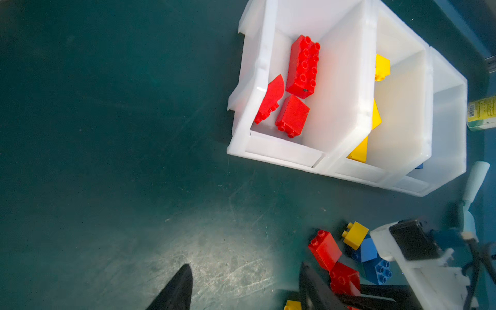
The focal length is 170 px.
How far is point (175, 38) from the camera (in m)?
0.180
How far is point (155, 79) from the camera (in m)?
0.171
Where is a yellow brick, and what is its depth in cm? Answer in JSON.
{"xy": [354, 237], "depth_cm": 25.2}
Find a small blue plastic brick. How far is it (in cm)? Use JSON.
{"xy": [378, 267], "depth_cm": 26.7}
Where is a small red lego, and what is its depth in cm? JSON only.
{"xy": [293, 113], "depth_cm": 21.4}
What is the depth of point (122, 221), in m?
0.156
